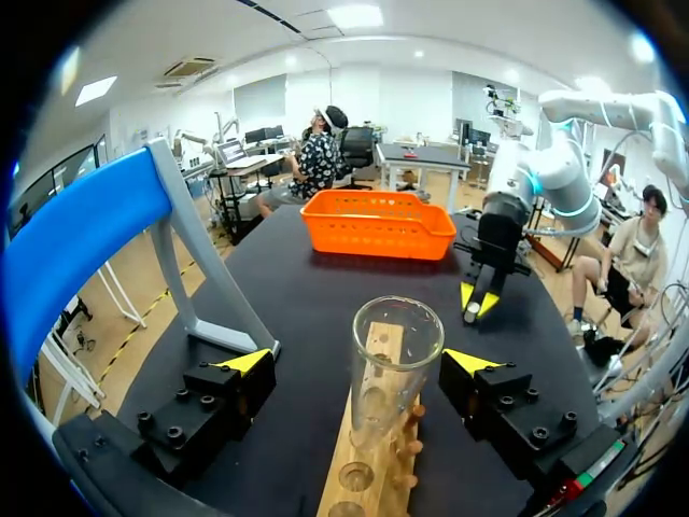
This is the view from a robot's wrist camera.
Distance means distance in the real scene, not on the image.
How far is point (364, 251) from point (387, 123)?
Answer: ~490.4 cm.
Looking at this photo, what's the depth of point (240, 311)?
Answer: ~21.9 cm.
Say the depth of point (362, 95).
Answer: ~384.9 cm.
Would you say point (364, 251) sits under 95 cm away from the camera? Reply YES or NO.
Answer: YES.
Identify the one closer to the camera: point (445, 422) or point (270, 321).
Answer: Point (445, 422).
